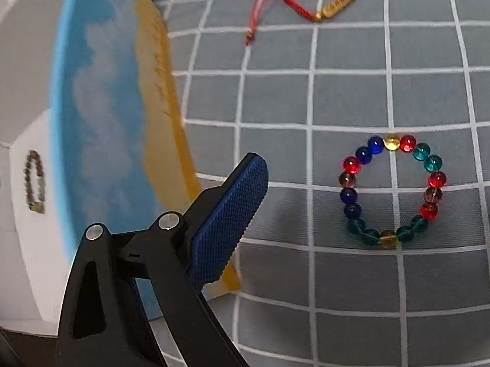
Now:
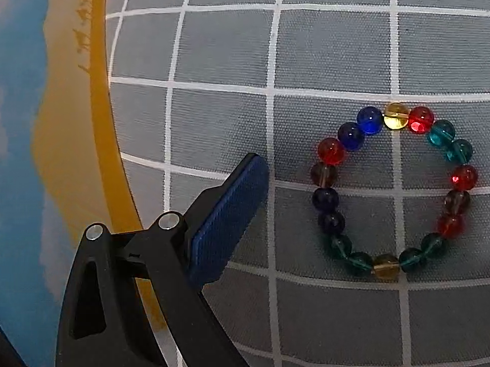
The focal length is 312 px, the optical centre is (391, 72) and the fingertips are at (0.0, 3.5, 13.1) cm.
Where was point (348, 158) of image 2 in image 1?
[362, 169]
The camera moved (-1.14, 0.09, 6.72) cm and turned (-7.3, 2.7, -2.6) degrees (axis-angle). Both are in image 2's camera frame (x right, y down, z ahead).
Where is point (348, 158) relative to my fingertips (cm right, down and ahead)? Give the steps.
In image 1: (362, 169)
Lens distortion: small
Corrected for the turn = (362, 169) rotated by (7.3, -2.7, 2.6) degrees = (345, 126)
Parallax in y = 126 - 158 = -32 px
Pixels from centre = 126 - 72 = 54 px
Depth = (focal length * move down - pixels from centre * move ahead) / parallax = (312 * 0.09 - 54 * 6.72) / (-32) = (28.08 - 362.88) / (-32) = -334.8 / (-32) = 10.5 cm
Right of the camera = (x - centre x) * depth / focal length = (348 - 391) * 10.5 / 312 = -1.4 cm
Down from the camera = (y - centre y) * depth / focal length = (158 - 72) * 10.5 / 312 = 2.9 cm
From the fingertips = (right, down, depth) - fingertips = (-1.4, 2.9, 10.5) - (0.0, 3.5, 13.1) = (-1.4, -0.6, -2.6) cm
Is that point where the fingertips would close? maybe
